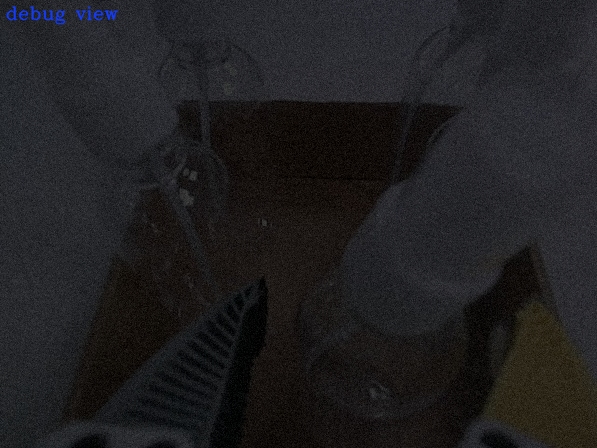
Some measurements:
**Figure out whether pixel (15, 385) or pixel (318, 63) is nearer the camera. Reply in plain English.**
It's pixel (15, 385).

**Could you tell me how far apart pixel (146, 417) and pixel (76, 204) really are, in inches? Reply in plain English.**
That's roughly 6.7 inches.

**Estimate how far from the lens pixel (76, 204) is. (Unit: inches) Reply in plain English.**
Estimated at 8.7 inches.

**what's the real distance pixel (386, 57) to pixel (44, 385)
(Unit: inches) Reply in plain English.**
It comes to 10.8 inches.

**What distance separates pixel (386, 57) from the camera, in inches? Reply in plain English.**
Approximately 11.5 inches.

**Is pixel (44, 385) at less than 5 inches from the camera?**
No

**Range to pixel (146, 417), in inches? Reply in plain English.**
Roughly 3.2 inches from the viewpoint.

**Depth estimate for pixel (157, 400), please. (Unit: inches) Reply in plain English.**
It's roughly 3.3 inches from the lens.

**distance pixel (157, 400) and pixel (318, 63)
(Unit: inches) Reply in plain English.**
The distance is about 10.1 inches.

